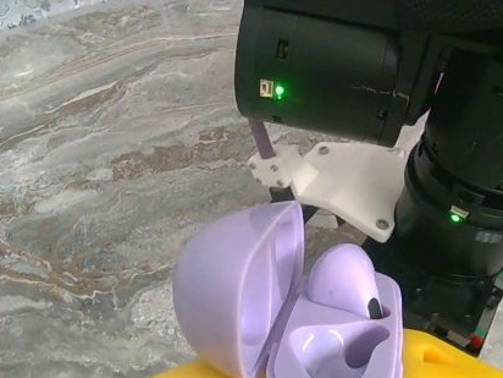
**Would nudging the camera rightward bring the lilac earbud at pixel [340, 283] closer to the middle of the view?**
yes

**Suppose a pointer is wrongly resting on the case lid instead of the lilac earbud at pixel [340, 283]. To fix it, should it slide right or left in the picture?**
right

